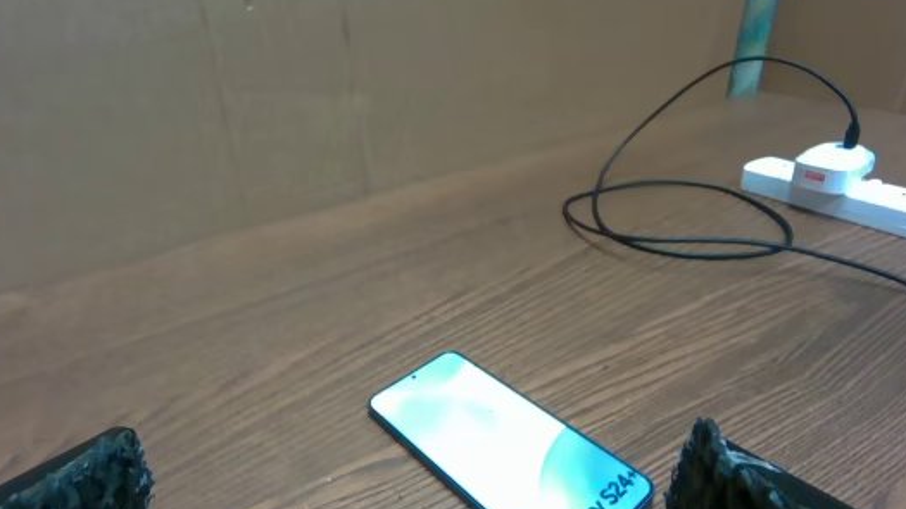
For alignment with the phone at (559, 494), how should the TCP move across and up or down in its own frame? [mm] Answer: right by 70, down by 155
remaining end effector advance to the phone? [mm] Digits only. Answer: 129
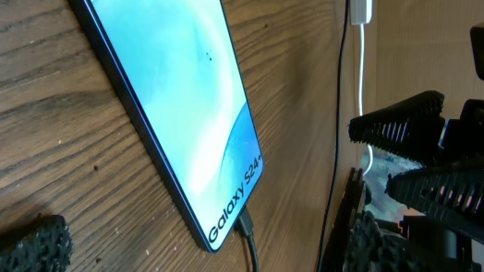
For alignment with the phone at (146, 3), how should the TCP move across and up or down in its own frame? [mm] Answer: left by 24, up by 65
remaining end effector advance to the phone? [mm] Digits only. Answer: 48
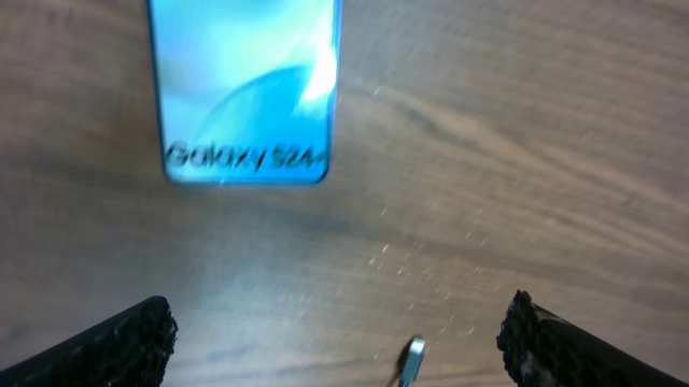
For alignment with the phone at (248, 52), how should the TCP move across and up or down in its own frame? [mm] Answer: left by 40, up by 62
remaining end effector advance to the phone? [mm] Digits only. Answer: 87
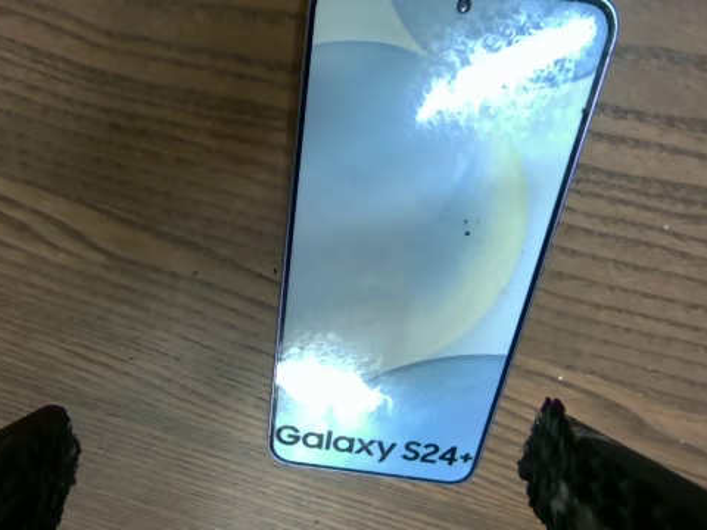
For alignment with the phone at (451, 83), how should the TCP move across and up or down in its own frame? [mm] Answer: right by 37, up by 61
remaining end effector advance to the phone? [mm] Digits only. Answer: 59
